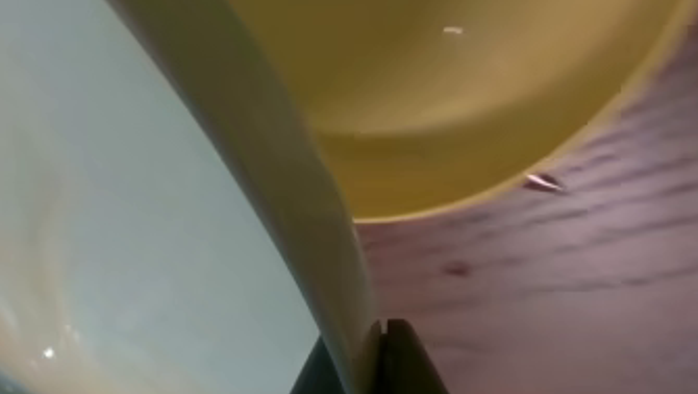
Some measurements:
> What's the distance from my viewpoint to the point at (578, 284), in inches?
7.0 inches
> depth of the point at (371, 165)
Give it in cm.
17.7 centimetres
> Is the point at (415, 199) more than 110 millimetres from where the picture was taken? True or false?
True
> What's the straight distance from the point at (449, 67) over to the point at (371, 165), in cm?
3.4 centimetres
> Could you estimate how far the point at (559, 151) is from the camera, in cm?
15.3 centimetres
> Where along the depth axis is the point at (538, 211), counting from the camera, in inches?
6.7 inches
